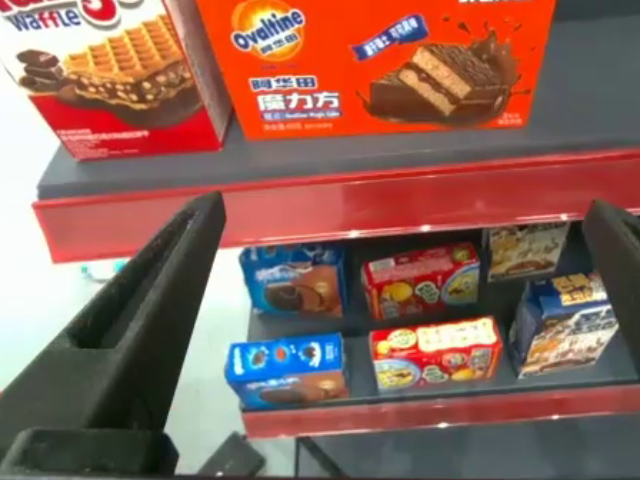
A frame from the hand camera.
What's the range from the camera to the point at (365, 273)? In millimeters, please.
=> 518 mm
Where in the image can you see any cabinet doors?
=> no cabinet doors visible
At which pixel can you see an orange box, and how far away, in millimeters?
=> (373, 55), 219 mm
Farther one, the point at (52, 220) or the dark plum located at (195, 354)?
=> not in view
